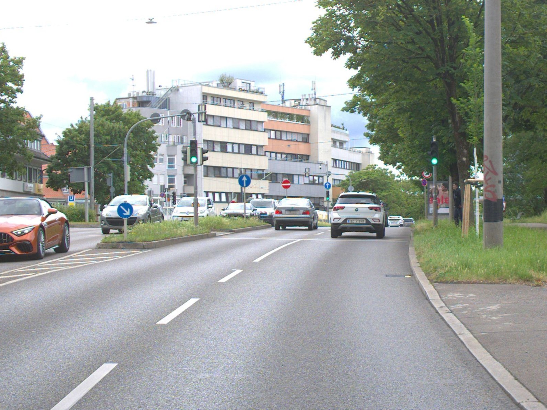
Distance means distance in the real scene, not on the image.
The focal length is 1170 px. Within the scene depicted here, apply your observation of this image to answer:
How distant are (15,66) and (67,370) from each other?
7249cm

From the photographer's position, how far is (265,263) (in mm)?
24340

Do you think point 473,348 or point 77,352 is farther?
point 473,348

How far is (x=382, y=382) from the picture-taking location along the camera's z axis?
941 cm

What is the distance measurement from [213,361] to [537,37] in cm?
2490

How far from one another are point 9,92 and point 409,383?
70.8 m

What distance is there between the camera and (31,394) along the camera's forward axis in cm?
849

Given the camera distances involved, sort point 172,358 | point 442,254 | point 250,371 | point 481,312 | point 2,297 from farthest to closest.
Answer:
1. point 442,254
2. point 2,297
3. point 481,312
4. point 172,358
5. point 250,371

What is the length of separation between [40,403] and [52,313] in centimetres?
606

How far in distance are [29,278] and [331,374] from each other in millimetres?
10362

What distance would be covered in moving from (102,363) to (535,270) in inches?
399

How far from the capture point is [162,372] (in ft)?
31.5

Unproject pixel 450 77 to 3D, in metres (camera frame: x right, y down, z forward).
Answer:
(5.57, -4.01, 36.84)

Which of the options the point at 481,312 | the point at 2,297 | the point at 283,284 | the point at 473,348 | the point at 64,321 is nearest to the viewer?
the point at 473,348

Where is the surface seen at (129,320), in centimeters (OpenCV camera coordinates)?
(-163, 130, 1328)

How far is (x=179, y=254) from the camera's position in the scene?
88.0 ft

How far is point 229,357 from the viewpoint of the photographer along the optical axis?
10.6 meters

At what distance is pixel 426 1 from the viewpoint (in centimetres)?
3404

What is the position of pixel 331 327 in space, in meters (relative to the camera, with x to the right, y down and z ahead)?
(0.64, 1.36, 13.04)

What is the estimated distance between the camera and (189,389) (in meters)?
8.91

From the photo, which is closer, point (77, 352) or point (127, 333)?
point (77, 352)

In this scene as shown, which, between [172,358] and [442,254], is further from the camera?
[442,254]

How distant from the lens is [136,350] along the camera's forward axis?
10.9 metres
